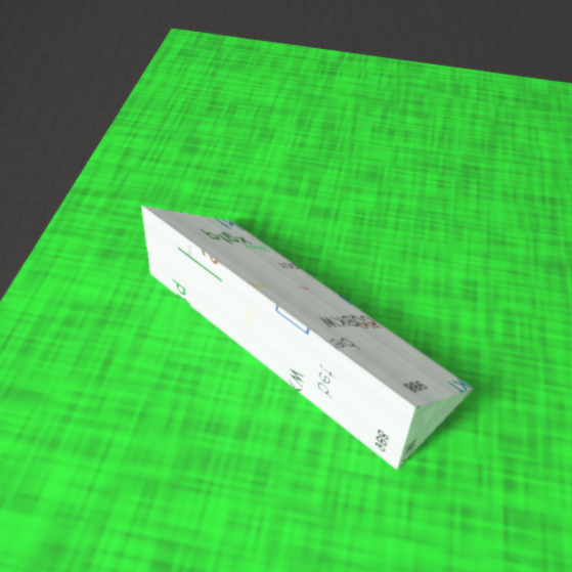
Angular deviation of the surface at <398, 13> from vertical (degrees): 90°
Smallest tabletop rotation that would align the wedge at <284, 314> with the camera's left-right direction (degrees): 43°
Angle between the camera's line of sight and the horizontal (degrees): 47°
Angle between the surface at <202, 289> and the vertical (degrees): 0°
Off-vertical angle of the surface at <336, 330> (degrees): 52°
